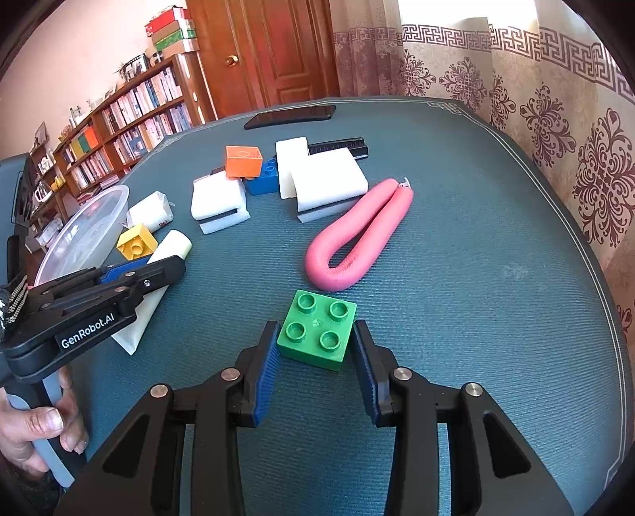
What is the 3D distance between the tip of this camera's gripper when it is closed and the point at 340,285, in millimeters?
29

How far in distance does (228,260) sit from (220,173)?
9.6cm

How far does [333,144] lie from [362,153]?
32 mm

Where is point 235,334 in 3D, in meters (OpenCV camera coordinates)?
(-0.047, 0.042, 0.137)

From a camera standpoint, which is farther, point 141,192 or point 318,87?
point 318,87

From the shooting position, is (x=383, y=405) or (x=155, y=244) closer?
(x=383, y=405)

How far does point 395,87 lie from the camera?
0.59 meters

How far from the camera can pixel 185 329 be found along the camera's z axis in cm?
14.4

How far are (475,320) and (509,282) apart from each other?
4.3 centimetres

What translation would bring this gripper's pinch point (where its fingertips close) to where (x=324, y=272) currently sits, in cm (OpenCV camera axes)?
(0.5, -3.2, 0.6)

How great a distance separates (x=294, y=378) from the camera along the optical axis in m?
0.12

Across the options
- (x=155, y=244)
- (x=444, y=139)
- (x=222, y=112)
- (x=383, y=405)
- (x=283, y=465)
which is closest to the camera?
(x=383, y=405)

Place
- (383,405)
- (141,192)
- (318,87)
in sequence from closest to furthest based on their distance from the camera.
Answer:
(383,405) → (141,192) → (318,87)

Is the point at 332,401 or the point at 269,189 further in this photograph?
the point at 269,189

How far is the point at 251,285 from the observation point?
6.20 inches

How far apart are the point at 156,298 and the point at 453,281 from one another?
203mm

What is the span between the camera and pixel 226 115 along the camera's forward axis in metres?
1.18

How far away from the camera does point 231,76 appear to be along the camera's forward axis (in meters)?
0.99

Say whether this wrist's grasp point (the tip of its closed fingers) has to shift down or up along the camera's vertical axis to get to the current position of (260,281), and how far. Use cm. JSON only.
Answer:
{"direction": "up", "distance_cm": 2.6}

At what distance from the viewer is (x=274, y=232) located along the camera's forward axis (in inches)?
7.34

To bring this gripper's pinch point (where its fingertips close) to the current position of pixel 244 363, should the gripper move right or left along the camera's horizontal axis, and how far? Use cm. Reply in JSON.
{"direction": "left", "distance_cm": 2.8}

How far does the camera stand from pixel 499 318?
0.361 ft

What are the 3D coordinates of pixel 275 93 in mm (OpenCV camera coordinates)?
(-206, -931, 1072)

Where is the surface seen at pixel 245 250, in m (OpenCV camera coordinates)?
(-0.051, -0.011, 0.180)

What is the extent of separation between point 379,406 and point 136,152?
5.929ft

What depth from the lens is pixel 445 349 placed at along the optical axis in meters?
0.11

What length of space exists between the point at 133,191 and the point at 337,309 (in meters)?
0.42
